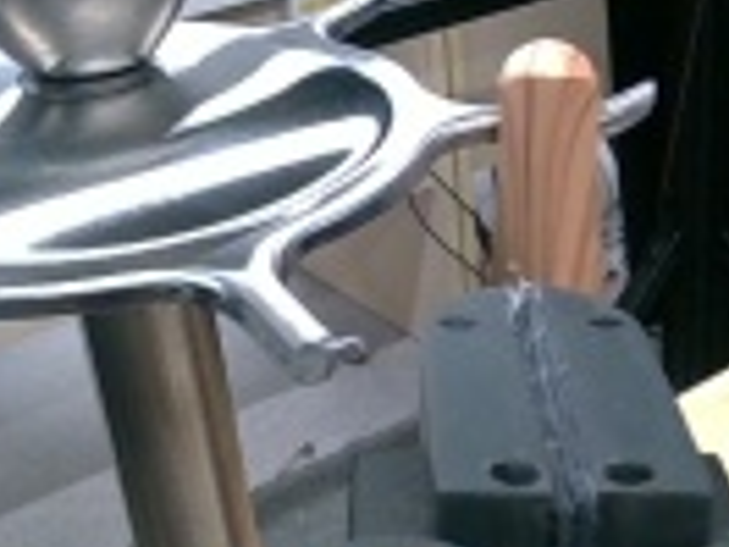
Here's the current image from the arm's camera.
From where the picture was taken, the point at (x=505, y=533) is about 8 centimetres away.
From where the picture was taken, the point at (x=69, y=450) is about 186 centimetres away.
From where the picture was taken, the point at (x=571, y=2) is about 179 centimetres away.
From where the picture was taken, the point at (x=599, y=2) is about 181 centimetres away.
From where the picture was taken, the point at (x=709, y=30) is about 151 centimetres away.
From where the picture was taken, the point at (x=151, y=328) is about 16 centimetres away.
